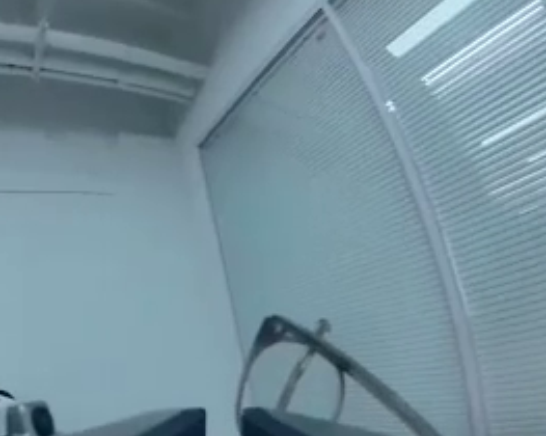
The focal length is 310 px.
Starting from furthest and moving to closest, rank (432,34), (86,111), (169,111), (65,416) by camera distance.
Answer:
(169,111), (86,111), (65,416), (432,34)

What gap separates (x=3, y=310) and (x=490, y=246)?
1.85 meters

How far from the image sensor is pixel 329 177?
1.20 meters

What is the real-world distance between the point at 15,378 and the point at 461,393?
5.567 ft

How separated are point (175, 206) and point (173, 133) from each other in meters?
0.56

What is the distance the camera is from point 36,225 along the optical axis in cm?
129.6

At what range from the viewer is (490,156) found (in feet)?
2.65

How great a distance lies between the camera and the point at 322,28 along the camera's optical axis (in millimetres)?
1216

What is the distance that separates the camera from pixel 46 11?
1.58m

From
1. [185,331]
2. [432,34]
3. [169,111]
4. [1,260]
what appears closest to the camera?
[432,34]

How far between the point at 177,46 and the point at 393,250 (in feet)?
6.50

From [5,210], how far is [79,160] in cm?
51.8

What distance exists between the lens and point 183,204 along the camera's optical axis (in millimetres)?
1876

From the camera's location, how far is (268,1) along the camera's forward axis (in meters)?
1.42

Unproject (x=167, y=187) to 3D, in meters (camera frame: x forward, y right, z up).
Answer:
(1.857, -0.645, 0.195)

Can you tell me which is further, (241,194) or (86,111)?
(86,111)

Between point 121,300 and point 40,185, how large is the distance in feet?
2.53

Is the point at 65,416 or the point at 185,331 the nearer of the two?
the point at 65,416

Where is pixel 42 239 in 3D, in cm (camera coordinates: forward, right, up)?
(128.7, -113.1, -8.7)

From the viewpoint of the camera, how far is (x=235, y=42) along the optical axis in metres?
1.59

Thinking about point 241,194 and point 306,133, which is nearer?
point 306,133

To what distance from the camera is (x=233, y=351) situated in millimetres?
1527

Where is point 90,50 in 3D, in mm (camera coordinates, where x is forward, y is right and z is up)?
(1339, -884, 880)
